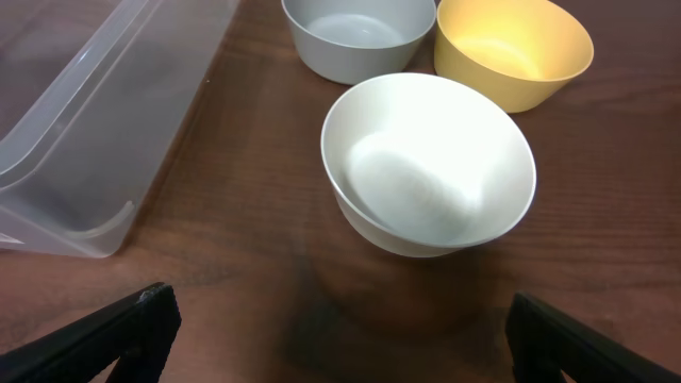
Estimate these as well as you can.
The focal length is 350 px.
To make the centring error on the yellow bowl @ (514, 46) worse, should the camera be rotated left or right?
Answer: left
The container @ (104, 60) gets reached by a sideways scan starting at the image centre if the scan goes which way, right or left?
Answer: left
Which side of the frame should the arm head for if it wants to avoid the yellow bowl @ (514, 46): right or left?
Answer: left
